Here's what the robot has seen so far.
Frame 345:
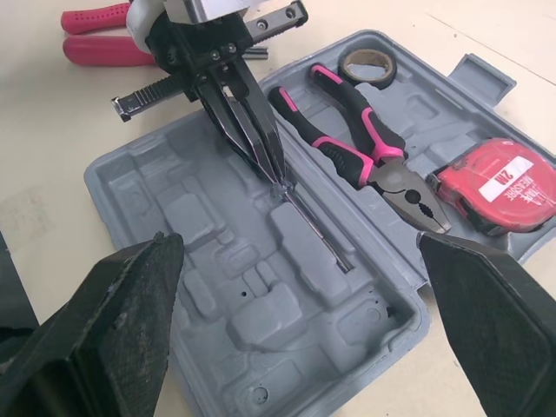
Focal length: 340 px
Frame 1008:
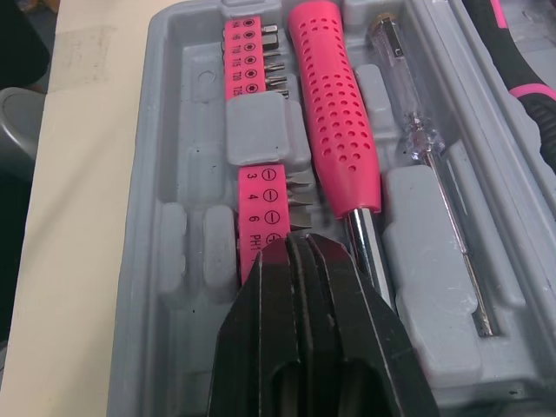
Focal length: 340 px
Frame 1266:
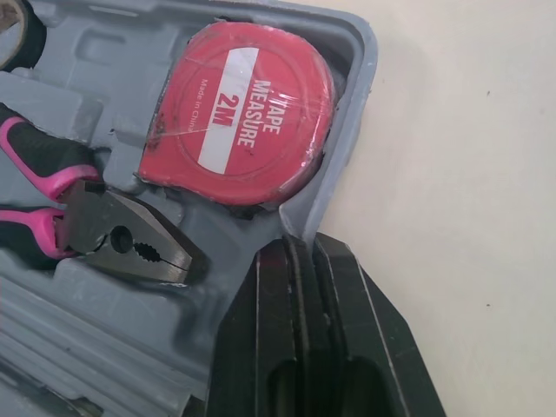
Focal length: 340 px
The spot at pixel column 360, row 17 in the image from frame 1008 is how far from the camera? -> Approx. 14.0cm.
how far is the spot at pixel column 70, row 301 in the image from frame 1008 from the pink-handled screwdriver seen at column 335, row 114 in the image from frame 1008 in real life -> Approx. 10.7cm.
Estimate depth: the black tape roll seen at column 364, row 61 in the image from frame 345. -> Approx. 26.8cm.
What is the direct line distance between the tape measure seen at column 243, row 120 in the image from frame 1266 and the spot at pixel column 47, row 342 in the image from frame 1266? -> Approx. 9.5cm.
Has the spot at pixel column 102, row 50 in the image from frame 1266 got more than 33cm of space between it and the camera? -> No.
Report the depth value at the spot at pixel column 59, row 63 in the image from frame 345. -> Approx. 30.3cm.
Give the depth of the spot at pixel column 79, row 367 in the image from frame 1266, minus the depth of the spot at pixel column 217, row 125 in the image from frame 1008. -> -2.4cm.
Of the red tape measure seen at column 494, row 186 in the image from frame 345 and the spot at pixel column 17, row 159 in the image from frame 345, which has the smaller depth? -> The red tape measure seen at column 494, row 186 in the image from frame 345.
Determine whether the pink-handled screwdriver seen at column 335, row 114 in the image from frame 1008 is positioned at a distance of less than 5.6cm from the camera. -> No.
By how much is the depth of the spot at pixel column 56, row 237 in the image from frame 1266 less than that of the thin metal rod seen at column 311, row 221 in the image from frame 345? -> 8.0cm.
